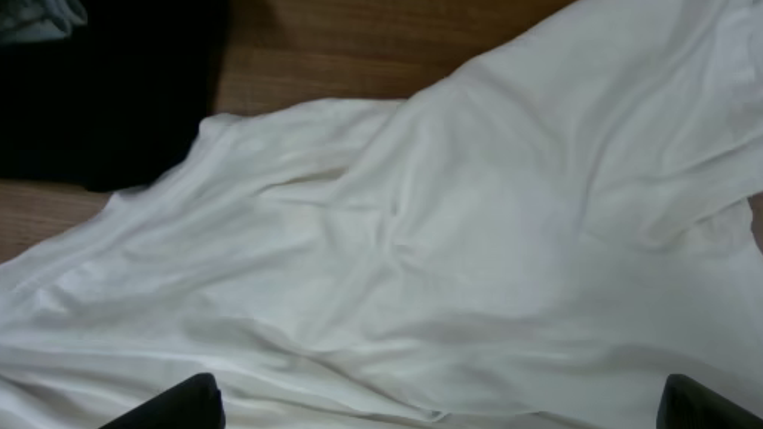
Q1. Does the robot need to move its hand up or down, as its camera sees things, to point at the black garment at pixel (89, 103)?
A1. Per the wrist feed, pointing the jaws at the black garment at pixel (89, 103) needs a move up.

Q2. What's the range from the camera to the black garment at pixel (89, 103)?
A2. Relative to the camera, the black garment at pixel (89, 103) sits at a depth of 200 millimetres.

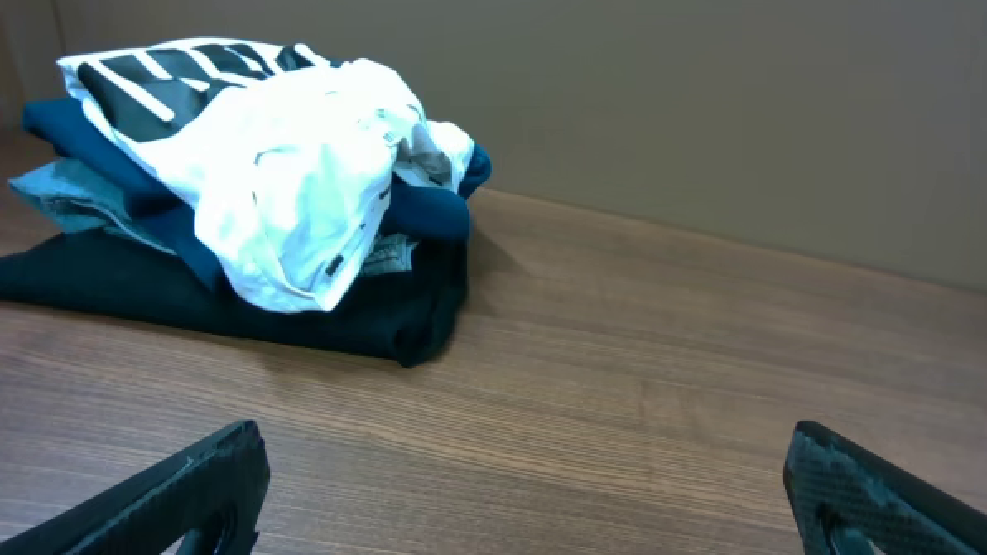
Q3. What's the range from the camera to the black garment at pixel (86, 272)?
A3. Relative to the camera, the black garment at pixel (86, 272) sits at a depth of 334 millimetres.

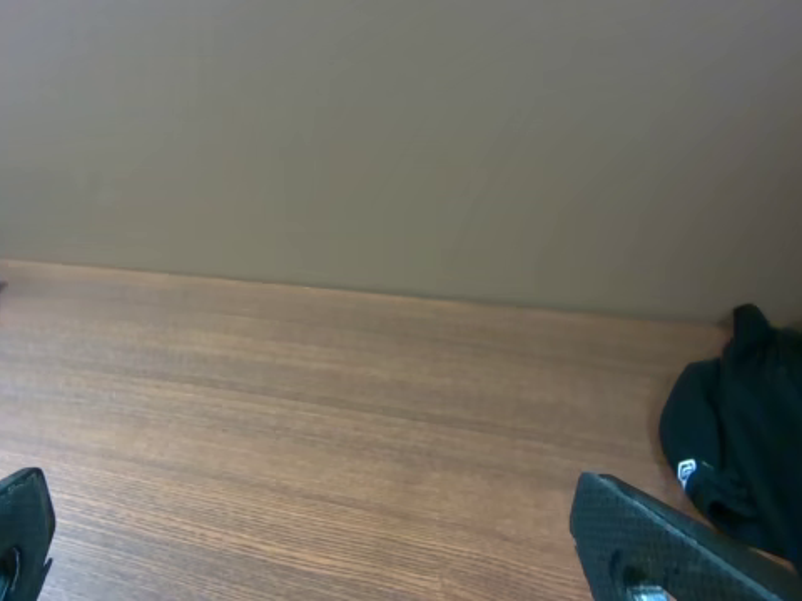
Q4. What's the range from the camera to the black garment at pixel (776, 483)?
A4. Relative to the camera, the black garment at pixel (776, 483) sits at a depth of 338 millimetres.

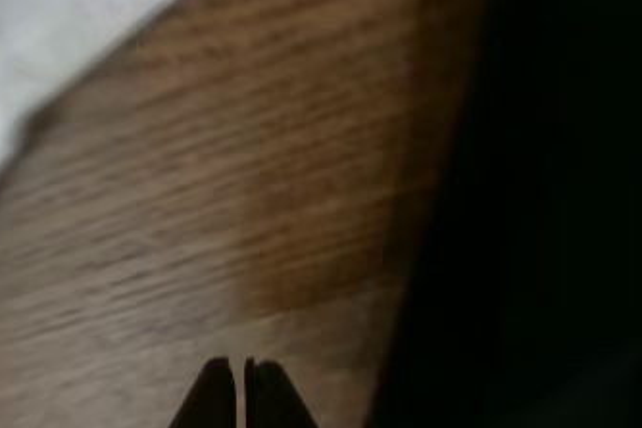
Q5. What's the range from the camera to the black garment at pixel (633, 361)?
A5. Relative to the camera, the black garment at pixel (633, 361) sits at a depth of 98 millimetres.

